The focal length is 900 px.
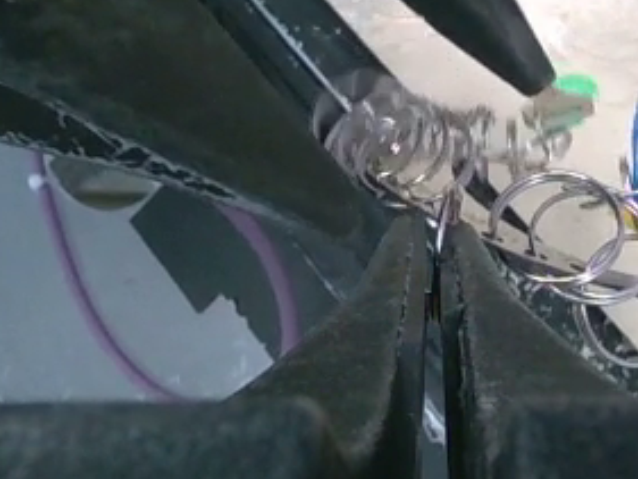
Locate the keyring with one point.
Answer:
[573, 232]

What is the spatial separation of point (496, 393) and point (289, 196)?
0.259 ft

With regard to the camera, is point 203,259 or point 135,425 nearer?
point 135,425

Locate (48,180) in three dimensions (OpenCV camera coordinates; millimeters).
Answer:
(-149, -34, 519)

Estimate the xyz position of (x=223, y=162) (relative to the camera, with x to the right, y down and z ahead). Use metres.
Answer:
(-0.015, -0.012, 0.145)

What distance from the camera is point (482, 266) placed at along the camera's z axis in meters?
0.120

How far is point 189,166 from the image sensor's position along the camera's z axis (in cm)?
14.2

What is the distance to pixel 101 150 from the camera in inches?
5.39

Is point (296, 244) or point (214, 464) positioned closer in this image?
point (214, 464)

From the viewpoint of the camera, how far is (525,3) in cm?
40.6

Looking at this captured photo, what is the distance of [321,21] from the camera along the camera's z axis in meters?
0.454

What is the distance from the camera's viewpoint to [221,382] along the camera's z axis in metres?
0.475

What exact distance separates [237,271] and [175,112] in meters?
0.331

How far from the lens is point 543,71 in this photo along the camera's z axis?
0.455 feet

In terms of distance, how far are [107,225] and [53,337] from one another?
0.231 feet

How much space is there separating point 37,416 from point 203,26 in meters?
0.131

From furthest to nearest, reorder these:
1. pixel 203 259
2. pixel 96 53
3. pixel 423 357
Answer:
pixel 203 259
pixel 96 53
pixel 423 357

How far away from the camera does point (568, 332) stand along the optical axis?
402 millimetres
